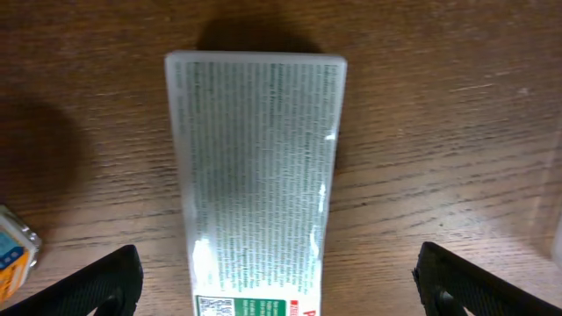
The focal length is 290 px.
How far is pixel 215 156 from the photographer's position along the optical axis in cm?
8.9

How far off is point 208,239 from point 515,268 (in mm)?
150

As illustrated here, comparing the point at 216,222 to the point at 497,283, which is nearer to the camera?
the point at 497,283

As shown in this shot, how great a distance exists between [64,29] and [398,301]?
18.7 centimetres

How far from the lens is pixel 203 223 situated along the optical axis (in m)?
0.10

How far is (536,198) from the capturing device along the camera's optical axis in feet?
0.42

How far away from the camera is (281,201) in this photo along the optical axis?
0.306ft

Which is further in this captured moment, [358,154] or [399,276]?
[399,276]

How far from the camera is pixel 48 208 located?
0.12 m

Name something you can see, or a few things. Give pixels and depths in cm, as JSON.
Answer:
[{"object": "small box", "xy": [255, 167], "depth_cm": 9.0}]

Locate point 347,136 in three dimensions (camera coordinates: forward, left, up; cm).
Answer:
(11.6, -2.7, 0.9)

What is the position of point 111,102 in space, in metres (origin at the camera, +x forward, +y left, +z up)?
(0.108, 0.065, 0.022)

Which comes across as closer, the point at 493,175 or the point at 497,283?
the point at 497,283

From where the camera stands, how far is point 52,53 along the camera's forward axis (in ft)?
0.34

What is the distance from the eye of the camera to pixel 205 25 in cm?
10.0

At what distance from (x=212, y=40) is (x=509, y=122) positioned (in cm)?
12.2

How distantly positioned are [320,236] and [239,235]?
0.03 metres

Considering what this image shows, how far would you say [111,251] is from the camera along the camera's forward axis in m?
0.13
